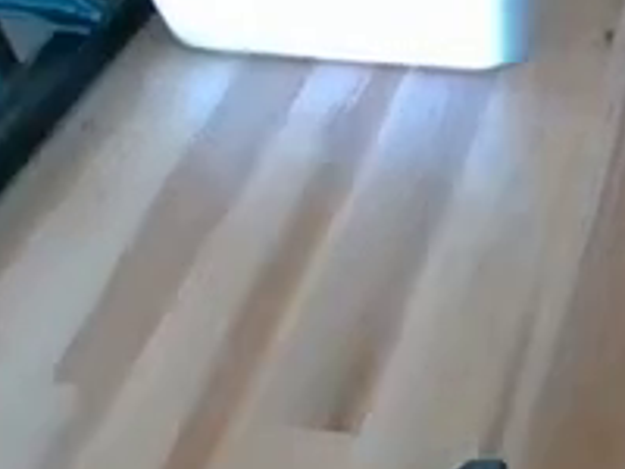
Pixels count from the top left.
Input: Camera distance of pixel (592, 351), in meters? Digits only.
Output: 0.334
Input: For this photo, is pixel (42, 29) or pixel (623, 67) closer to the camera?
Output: pixel (623, 67)
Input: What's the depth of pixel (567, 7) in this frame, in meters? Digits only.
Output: 0.491
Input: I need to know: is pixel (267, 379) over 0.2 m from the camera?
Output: Yes.
